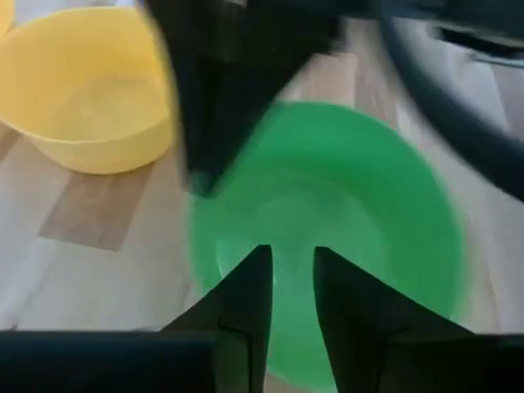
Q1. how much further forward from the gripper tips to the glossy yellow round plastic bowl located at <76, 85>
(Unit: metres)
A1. 0.169 meters

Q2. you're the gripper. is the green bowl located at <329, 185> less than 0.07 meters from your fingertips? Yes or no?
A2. no

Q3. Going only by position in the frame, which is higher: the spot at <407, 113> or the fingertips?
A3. the spot at <407, 113>

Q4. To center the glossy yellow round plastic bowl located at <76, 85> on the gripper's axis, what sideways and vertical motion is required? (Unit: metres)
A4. left by 0.142 meters / up by 0.044 meters

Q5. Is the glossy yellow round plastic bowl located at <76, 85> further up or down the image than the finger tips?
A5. up

